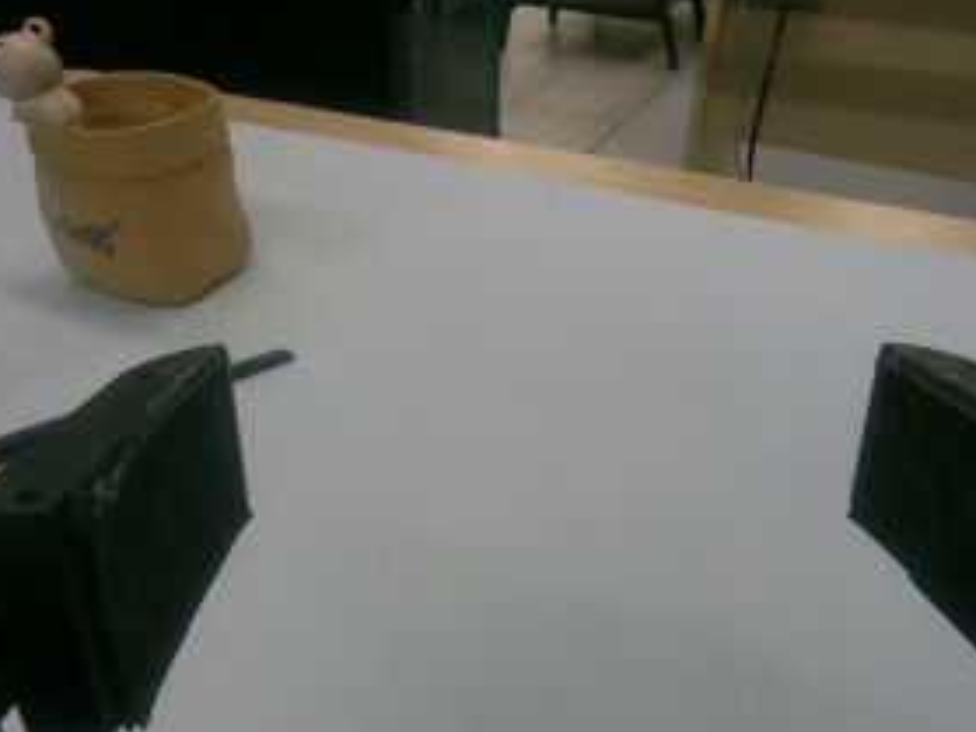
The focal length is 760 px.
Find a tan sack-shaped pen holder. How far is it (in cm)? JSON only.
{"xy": [134, 166], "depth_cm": 28.8}
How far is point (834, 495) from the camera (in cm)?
24.0
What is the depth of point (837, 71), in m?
1.376
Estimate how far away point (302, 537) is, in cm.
22.7
